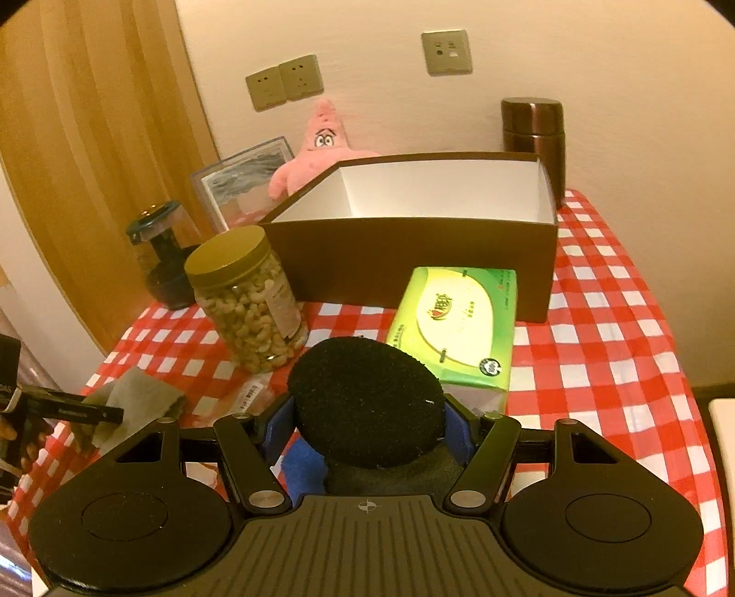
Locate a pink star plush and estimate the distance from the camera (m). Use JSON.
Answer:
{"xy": [322, 147], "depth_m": 0.590}

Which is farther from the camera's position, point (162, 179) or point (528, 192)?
point (162, 179)

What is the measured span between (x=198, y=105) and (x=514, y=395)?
851 mm

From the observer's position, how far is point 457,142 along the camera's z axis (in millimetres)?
601

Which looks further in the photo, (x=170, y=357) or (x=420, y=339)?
(x=170, y=357)

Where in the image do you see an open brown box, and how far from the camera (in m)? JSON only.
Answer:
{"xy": [414, 239], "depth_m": 0.329}

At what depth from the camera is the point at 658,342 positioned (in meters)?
0.268

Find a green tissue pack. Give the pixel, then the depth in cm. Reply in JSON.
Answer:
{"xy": [455, 326], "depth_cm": 24.7}

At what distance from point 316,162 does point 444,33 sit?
35.5cm

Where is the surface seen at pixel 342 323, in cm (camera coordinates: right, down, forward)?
(-2.9, 0.7, 41.0)

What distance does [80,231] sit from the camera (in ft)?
1.332

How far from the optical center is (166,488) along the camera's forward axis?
58 mm

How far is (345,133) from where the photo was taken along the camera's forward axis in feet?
2.108

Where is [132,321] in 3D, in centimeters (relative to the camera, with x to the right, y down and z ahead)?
(-43.3, 0.8, 52.9)

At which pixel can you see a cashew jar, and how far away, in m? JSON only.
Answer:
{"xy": [251, 299], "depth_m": 0.325}

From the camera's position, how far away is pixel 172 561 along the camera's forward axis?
0.129 feet

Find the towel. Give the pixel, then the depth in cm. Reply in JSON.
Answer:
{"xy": [138, 395], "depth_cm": 34.9}

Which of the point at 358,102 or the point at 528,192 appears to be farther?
the point at 358,102

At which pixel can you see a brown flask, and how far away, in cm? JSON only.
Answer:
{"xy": [533, 138], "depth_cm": 45.4}

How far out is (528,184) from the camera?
46.1 cm

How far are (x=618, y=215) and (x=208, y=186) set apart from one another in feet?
2.842

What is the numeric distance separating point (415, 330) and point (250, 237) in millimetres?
194

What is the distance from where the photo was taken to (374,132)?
62.9 cm
